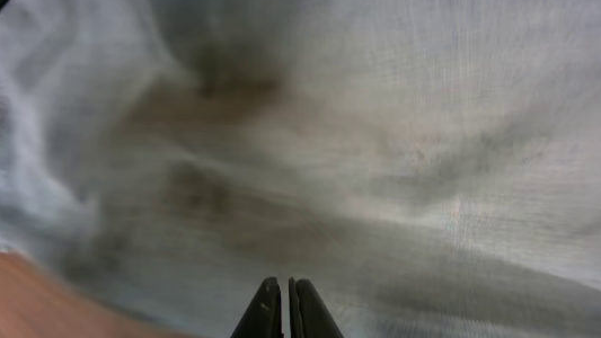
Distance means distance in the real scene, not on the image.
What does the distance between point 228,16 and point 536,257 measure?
166 mm

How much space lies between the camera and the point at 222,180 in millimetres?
184

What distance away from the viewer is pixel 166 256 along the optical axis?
20.9 cm

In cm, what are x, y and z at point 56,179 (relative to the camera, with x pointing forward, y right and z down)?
(25.9, -17.6, 0.8)

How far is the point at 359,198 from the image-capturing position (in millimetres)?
149

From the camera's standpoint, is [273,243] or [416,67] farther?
[273,243]

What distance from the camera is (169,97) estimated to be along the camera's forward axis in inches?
7.88

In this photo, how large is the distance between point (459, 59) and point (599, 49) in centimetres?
4.0

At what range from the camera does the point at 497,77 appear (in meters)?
0.123

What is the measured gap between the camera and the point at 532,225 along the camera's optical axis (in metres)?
0.122

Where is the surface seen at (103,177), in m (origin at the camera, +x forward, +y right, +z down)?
(0.233, -0.128, 0.005)

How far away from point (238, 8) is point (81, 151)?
15.1cm

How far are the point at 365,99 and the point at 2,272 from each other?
35.2 cm

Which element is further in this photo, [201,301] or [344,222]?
[201,301]

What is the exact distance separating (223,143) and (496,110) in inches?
4.72

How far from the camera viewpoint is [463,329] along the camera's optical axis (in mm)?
133

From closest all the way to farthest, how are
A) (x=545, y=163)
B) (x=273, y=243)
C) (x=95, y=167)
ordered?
(x=545, y=163)
(x=273, y=243)
(x=95, y=167)

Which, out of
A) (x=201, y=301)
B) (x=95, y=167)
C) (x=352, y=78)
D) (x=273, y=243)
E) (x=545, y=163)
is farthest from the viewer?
(x=95, y=167)

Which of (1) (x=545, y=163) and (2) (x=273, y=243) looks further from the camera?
(2) (x=273, y=243)

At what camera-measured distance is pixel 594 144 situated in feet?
0.374

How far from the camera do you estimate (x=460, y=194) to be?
0.431ft

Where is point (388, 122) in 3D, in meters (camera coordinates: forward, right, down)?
(0.142, 0.034, -0.018)

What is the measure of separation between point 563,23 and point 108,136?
9.24 inches
